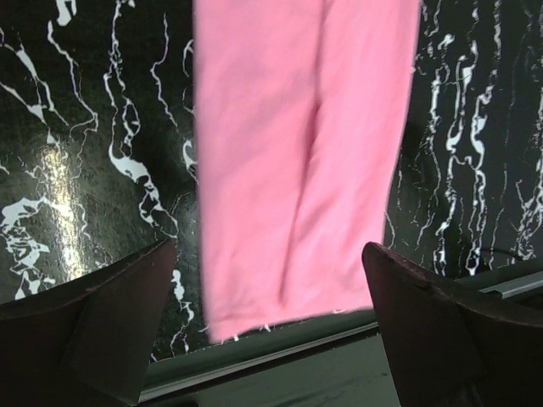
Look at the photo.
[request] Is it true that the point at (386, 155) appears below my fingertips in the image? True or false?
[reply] False.
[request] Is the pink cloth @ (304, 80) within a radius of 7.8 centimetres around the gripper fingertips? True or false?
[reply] False.
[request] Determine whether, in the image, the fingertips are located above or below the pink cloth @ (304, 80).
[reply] Below.
